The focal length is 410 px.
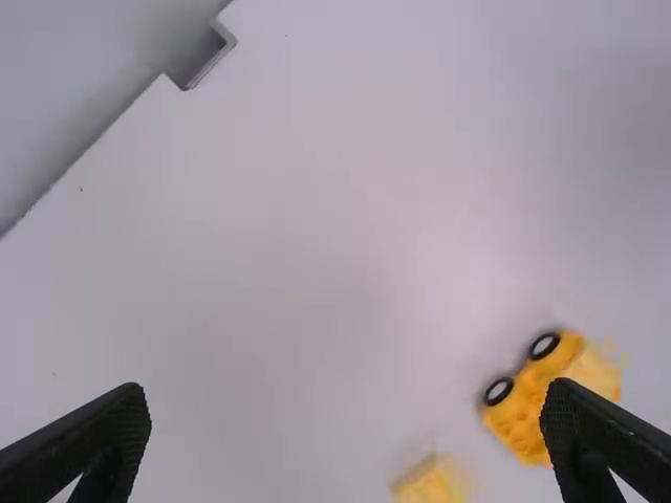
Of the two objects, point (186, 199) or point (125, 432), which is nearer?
point (125, 432)

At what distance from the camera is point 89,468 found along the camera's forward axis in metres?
0.07

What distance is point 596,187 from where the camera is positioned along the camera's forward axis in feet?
1.05

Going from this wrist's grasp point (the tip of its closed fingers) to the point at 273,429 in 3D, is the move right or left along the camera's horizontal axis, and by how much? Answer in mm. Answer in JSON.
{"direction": "left", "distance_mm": 59}

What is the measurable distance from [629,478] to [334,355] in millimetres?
274

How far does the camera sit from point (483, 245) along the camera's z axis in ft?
1.07

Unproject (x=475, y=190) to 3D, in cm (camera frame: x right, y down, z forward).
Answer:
(10.5, -5.3, 32.9)

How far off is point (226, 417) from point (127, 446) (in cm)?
27.3

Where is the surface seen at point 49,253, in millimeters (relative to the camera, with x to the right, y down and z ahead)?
(-260, -2, 358)

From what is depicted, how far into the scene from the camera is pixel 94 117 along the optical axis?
0.37 meters

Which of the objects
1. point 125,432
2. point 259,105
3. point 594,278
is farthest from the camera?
point 259,105

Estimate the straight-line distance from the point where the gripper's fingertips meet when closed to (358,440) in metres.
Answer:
0.26

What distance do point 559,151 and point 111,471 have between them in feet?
1.15

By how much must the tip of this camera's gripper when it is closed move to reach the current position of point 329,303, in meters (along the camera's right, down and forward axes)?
(-0.013, 0.005, 0.240)

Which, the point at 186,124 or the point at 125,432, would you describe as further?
the point at 186,124

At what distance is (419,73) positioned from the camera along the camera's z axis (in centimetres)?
33.7

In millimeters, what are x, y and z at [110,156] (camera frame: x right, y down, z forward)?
(-206, -87, 358)

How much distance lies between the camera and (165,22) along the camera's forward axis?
1.131ft

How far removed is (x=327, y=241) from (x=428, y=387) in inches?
5.58

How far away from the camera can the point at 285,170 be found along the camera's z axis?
0.34m

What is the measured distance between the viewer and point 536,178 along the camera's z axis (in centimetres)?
32.5

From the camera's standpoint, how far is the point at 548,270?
0.32 metres

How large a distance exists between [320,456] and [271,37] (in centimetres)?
35.4

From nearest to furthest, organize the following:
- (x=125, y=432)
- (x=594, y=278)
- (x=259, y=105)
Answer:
1. (x=125, y=432)
2. (x=594, y=278)
3. (x=259, y=105)

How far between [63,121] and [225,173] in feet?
0.48

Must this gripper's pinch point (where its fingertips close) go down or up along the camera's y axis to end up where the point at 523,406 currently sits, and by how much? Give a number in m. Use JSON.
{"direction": "down", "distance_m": 0.075}

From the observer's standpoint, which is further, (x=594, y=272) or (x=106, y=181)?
(x=106, y=181)
